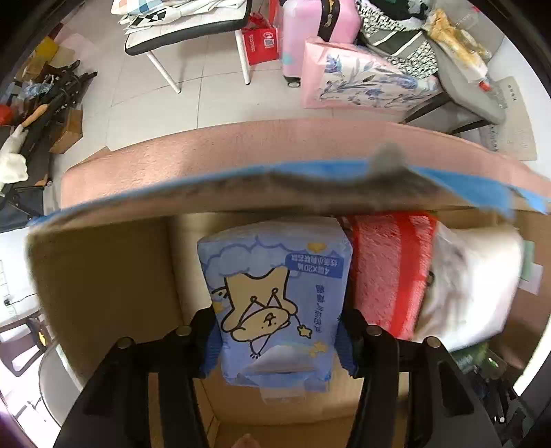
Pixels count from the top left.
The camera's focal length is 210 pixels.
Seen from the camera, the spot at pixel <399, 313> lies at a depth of 5.0 in.
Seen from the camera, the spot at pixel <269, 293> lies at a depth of 3.7 in.
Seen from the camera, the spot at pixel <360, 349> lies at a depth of 2.9 in.
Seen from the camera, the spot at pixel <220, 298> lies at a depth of 3.6 in.
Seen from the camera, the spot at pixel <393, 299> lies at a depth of 5.0 in.
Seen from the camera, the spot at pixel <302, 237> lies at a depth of 3.5 in.
